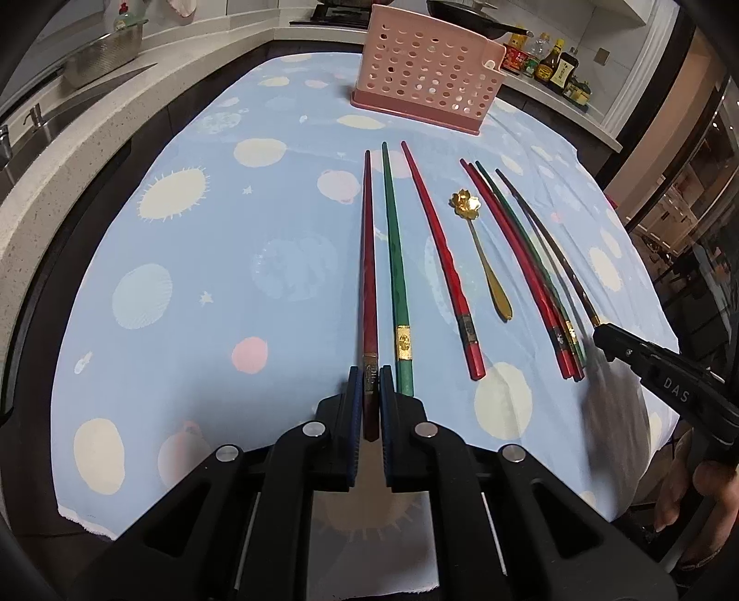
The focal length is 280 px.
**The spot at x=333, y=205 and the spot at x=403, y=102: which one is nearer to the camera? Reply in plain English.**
Going with the spot at x=333, y=205.

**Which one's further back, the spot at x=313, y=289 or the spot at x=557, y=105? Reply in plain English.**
I think the spot at x=557, y=105.

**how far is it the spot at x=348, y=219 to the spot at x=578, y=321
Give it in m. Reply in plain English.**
Just about 0.205m.

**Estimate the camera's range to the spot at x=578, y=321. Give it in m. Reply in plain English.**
Maybe 0.193m.

